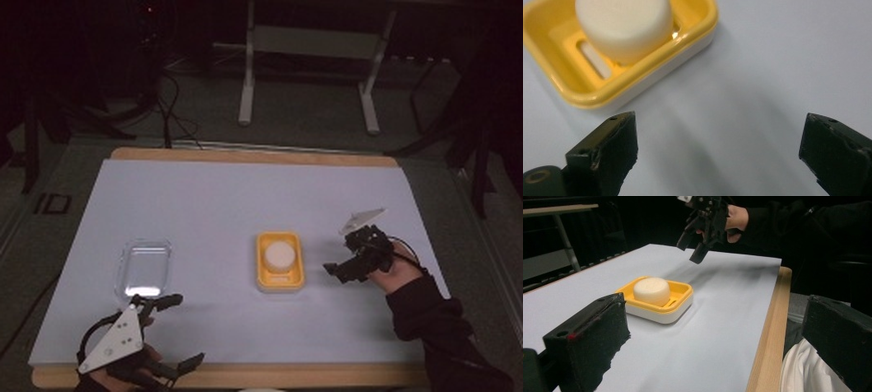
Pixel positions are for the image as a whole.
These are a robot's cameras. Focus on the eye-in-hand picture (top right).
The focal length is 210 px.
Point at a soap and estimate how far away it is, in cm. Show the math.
Pixel: (624, 23)
Edges: (583, 32), (671, 32)
Span in pixels = 671 - 583 = 88 px
Physical span ≈ 5.8 cm
Distance from the camera = focal length · physical span / span in pixels = 210 · 5.8 / 88 = 13.8 cm
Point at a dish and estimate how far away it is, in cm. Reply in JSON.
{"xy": [552, 52], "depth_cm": 15.2}
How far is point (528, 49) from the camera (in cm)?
13.9
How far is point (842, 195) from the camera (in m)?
0.070
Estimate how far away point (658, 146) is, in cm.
16.2
